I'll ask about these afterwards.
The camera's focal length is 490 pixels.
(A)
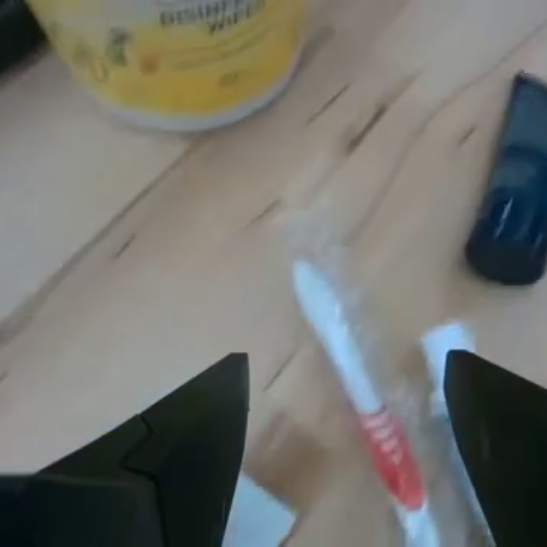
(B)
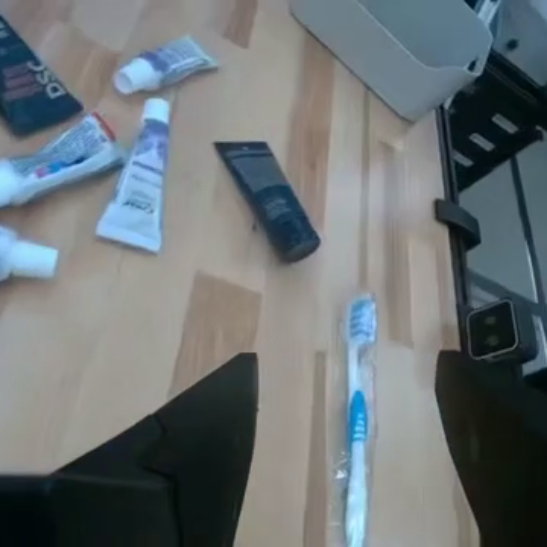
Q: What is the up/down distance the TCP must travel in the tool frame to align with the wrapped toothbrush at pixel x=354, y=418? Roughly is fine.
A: 0.14 metres down in the wrist view.
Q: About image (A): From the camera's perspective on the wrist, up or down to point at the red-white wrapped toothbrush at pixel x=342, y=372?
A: Down in the wrist-cam view.
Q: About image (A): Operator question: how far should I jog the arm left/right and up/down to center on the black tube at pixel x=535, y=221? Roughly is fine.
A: That's 0.07 metres to the right and 0.02 metres up.
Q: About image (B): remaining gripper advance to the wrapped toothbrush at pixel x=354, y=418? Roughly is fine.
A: It's 0.17 metres.
